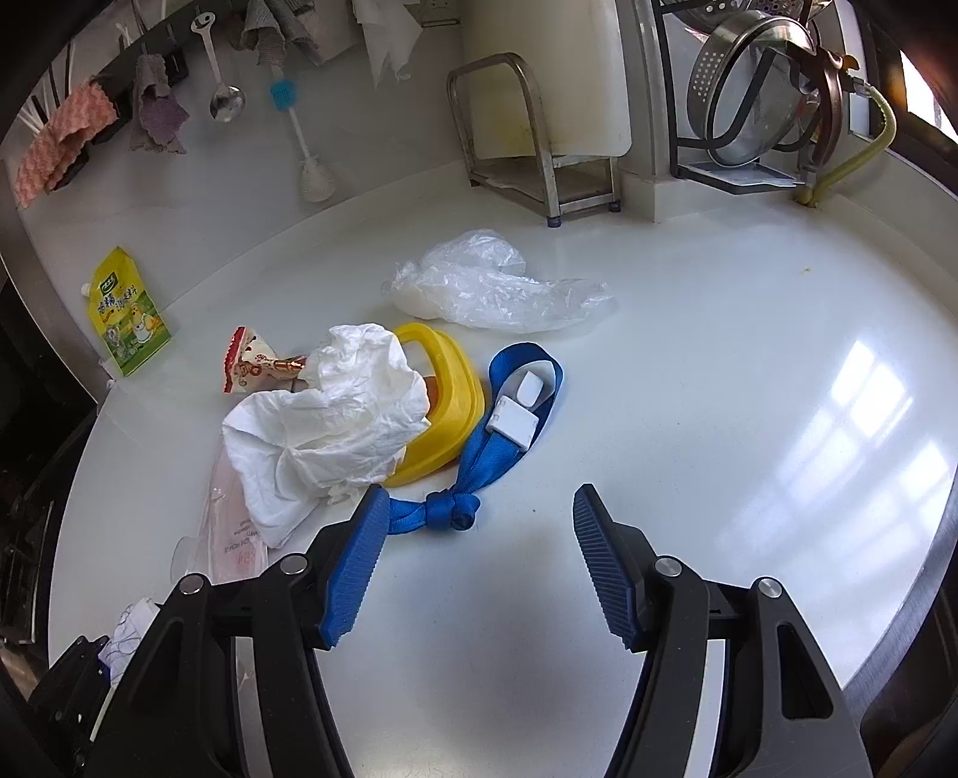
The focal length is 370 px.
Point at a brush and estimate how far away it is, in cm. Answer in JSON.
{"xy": [300, 138], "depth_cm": 32.2}
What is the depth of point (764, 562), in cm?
10.0
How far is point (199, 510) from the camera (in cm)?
17.5
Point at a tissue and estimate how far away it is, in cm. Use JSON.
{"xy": [336, 425], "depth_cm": 12.0}
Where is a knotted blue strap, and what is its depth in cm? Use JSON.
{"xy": [485, 467], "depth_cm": 14.6}
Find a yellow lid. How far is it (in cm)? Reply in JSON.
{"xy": [443, 413], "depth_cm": 14.4}
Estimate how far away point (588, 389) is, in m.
0.174
